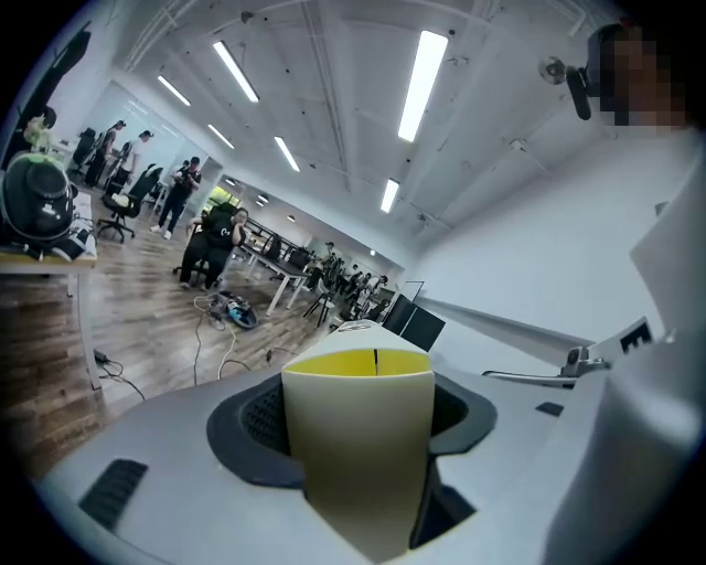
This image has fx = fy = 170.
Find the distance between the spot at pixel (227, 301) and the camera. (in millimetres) The range from the camera to the spot at pixel (227, 301) is 1708 millimetres.
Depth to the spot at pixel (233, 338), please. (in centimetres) The distance between the lens and the spot at pixel (233, 338) is 142.7 centimetres.
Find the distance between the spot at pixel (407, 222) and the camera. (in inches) From the lens, the spot at pixel (407, 222) is about 168.8 inches away.
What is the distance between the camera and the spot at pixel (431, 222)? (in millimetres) Along the camera's viewing axis, the spot at pixel (431, 222) is 3436 millimetres out.
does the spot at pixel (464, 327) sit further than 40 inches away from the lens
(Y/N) Y
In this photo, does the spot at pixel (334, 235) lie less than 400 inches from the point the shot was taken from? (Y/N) Y
